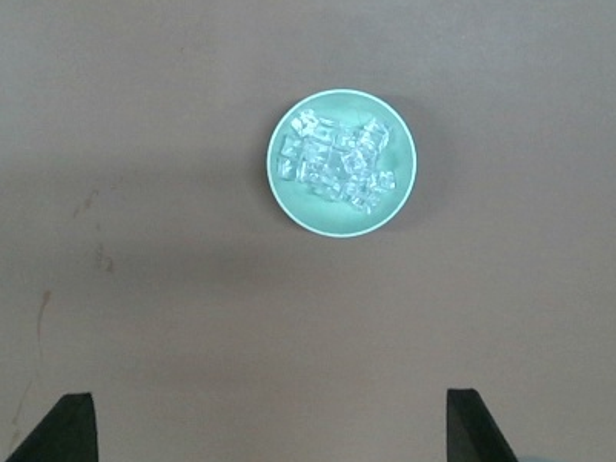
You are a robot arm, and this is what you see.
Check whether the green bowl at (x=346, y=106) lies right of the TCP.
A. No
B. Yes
B
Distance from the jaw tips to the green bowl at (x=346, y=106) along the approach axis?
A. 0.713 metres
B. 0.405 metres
B
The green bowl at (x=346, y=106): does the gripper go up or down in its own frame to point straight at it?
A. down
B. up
B
